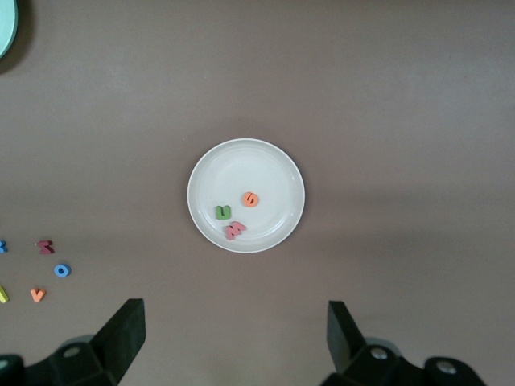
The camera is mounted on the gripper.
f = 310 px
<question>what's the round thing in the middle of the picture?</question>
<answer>a white plate</answer>
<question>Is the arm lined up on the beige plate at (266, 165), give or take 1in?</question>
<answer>No</answer>
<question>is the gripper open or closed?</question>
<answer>it's open, with the two black fingers wide apart.</answer>
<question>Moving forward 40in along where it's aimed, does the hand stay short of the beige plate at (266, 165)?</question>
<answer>No</answer>
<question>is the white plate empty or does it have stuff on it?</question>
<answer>it has a few small colorful pieces on it.</answer>
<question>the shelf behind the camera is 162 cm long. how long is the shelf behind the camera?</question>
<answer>162 cm</answer>
